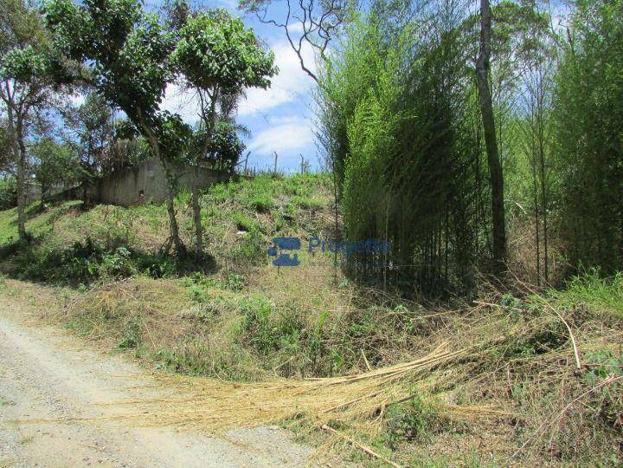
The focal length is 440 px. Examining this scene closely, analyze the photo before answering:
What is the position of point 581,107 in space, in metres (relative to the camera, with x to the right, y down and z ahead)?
(3.30, -1.55, 5.33)

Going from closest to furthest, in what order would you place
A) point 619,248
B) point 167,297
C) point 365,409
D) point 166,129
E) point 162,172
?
point 365,409, point 619,248, point 167,297, point 166,129, point 162,172

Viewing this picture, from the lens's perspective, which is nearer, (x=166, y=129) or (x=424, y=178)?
(x=424, y=178)

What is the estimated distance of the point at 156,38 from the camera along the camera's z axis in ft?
29.6

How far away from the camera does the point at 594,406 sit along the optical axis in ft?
9.97

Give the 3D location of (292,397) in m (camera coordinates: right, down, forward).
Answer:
(-0.18, 1.55, 4.14)

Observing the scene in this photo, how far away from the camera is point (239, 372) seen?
15.8 ft

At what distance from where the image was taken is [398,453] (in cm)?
314

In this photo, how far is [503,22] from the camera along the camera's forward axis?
752 cm

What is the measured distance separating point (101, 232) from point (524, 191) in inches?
355

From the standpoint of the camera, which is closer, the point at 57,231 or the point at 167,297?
the point at 167,297

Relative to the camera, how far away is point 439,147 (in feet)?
19.9

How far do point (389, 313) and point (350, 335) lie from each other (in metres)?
0.56

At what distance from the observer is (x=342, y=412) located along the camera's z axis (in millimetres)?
3727

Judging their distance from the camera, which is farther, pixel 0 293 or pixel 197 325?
pixel 0 293

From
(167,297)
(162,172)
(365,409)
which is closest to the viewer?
(365,409)

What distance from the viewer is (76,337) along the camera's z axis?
5980mm

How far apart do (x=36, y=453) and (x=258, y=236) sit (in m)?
7.95

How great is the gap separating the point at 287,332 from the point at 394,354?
1332mm

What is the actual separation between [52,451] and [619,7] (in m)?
7.22

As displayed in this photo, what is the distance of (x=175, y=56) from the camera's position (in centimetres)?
865

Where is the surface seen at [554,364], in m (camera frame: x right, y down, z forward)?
(1.98, 1.06, 3.55)

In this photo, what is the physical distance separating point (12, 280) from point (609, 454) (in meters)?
10.2
